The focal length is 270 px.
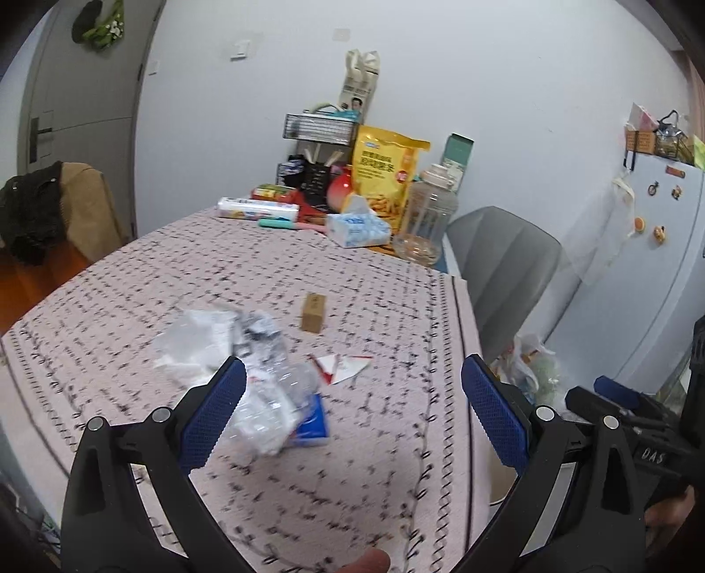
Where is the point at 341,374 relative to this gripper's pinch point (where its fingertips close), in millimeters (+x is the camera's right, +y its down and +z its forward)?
(-12, 71, 169)

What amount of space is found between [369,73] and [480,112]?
429 mm

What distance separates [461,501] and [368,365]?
7.78 inches

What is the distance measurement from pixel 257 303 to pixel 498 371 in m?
1.094

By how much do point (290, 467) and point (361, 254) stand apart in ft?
1.518

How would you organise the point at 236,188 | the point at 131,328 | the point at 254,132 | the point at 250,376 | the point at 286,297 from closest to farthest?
1. the point at 250,376
2. the point at 131,328
3. the point at 286,297
4. the point at 254,132
5. the point at 236,188

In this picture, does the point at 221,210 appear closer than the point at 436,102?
Yes

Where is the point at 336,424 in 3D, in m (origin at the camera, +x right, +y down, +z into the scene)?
(-0.015, 0.140, 0.241)

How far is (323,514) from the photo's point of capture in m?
0.159

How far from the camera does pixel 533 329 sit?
3.634ft

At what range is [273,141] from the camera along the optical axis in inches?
40.17

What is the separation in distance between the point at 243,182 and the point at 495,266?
1.121m

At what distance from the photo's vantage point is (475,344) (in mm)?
401

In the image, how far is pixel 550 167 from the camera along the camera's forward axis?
78.3cm

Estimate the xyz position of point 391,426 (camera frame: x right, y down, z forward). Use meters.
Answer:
(0.041, 0.149, 0.252)

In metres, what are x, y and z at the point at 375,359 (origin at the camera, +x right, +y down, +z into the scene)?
(0.030, 0.097, 0.332)

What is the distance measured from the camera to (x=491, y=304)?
804mm

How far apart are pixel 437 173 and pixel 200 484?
0.641 m

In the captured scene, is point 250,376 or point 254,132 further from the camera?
point 254,132

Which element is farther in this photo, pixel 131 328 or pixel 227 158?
pixel 227 158

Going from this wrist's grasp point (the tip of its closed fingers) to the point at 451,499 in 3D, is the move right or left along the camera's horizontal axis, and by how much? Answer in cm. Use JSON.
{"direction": "right", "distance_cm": 9.4}

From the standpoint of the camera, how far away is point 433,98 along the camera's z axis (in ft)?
2.624

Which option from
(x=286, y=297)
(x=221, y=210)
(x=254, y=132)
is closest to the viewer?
(x=286, y=297)

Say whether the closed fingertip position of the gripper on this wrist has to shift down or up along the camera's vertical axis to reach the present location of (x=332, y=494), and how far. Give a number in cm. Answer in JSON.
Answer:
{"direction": "down", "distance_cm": 14.4}

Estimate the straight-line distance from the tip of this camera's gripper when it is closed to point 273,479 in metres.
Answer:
0.153

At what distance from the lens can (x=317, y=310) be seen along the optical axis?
1.122 ft

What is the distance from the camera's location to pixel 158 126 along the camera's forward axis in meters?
1.078
